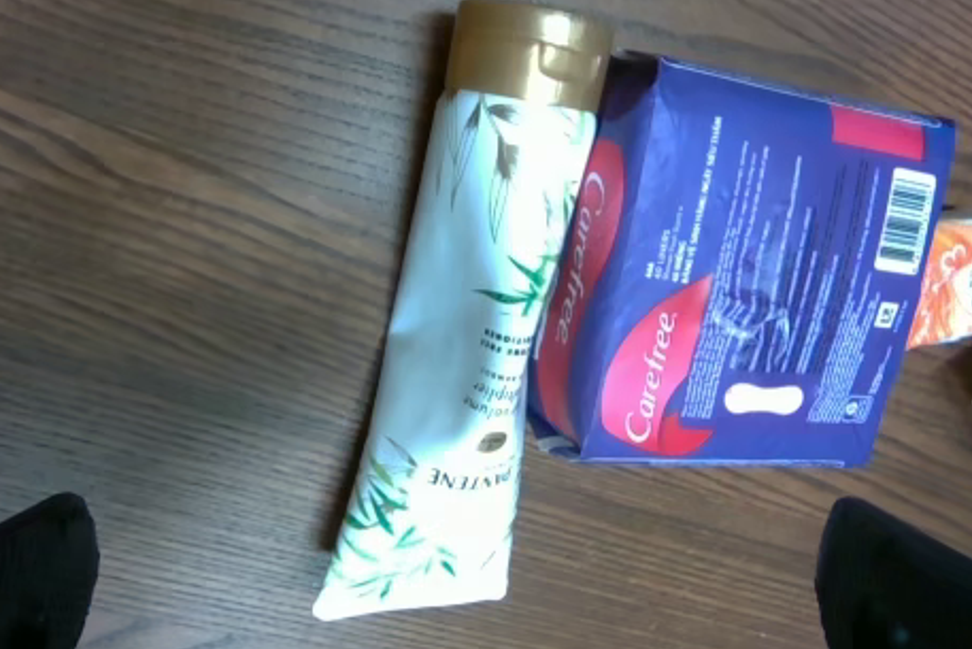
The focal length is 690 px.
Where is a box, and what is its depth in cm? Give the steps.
Location: (715, 360)
Opposite edges: (691, 463), (784, 87)
Size in the image = √((784 − 691)² + (463 − 87)²) = 387 px
Actual size ≈ 11.8 cm
Distance from the camera = focal length × actual size ÷ size in the image = 690 × 11.8 ÷ 387 = 21.0 cm
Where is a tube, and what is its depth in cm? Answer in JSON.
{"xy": [424, 543], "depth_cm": 23.1}
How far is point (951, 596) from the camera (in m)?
0.069
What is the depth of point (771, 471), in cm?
29.8
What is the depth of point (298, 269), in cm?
23.3
